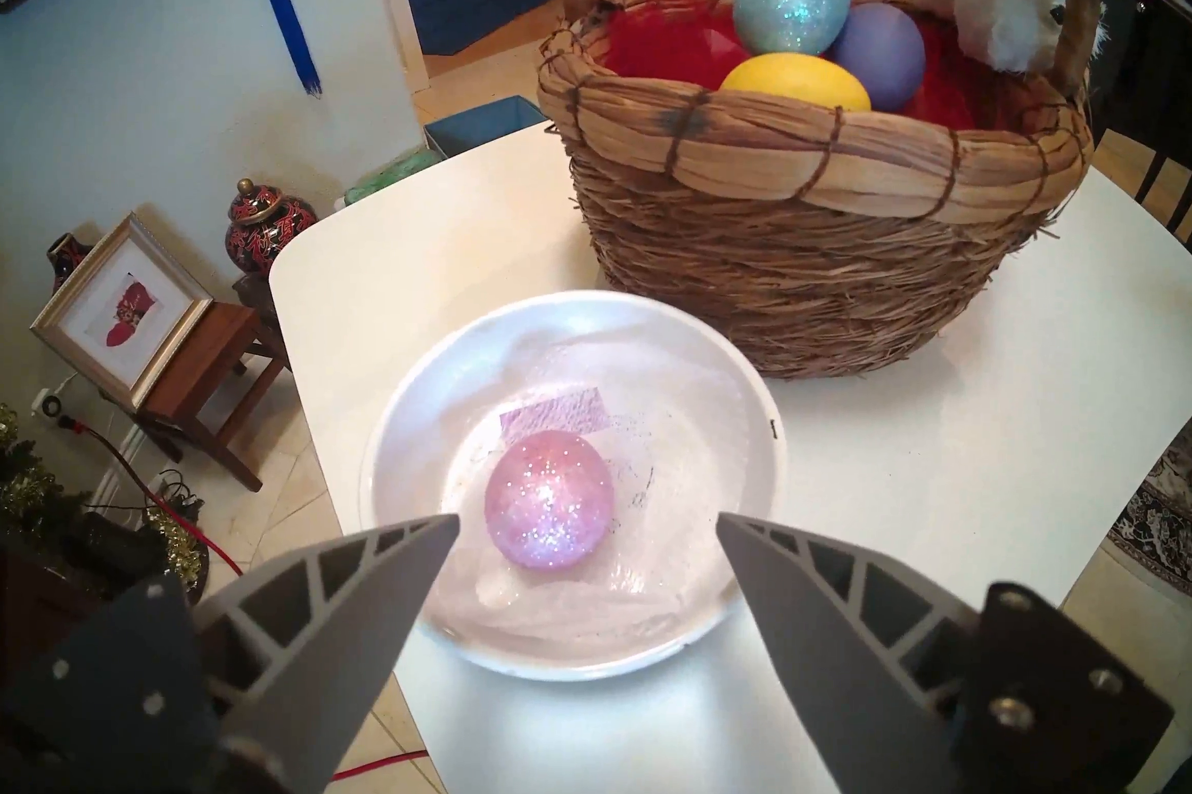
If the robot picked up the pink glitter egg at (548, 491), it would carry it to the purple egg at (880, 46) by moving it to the right in the frame.
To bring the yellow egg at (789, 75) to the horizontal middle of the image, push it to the left.
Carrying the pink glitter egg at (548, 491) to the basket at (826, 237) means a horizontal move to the right in the frame.
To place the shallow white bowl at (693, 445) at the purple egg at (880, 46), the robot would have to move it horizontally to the right in the image.
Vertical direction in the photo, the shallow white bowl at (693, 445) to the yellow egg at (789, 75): up.
